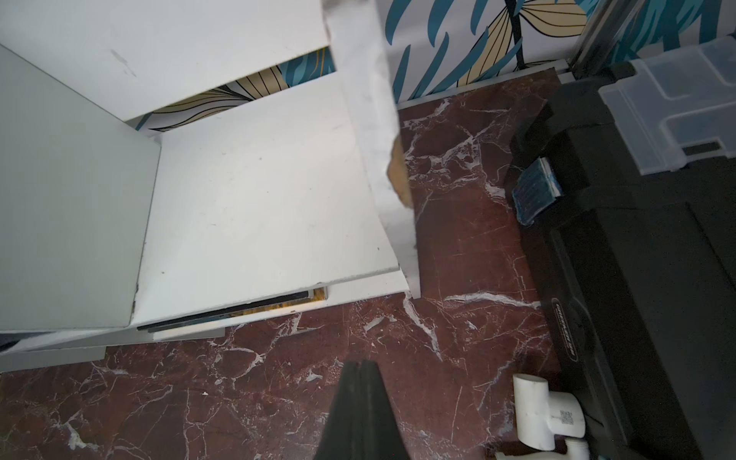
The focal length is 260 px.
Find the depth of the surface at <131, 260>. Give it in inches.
7.2 in
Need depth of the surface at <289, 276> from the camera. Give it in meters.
0.160 m
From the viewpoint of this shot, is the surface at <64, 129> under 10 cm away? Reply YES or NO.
NO
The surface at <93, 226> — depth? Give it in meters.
0.166 m
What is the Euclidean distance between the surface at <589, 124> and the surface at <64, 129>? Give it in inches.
15.1 in
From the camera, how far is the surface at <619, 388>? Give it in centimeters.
20.9 cm
